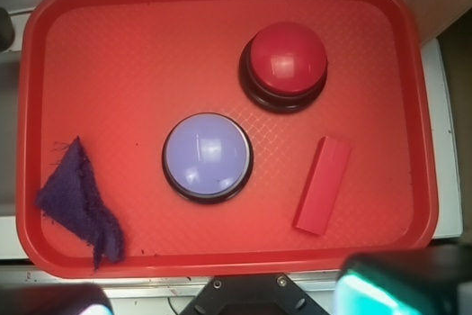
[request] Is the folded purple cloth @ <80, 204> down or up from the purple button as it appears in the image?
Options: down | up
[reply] down
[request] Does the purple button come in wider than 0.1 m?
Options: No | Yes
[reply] No
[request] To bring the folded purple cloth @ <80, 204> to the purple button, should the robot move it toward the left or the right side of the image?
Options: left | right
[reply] right
